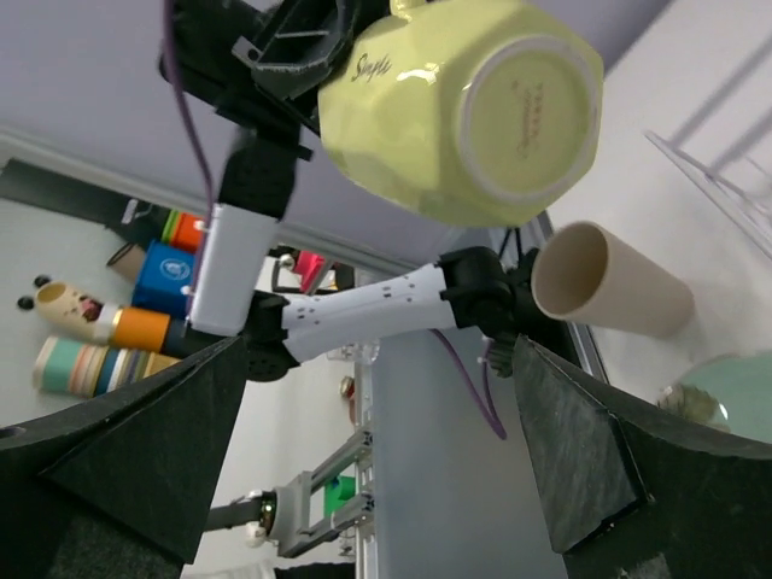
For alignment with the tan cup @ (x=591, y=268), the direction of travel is right.
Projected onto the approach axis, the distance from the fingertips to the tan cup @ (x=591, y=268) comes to 22cm.
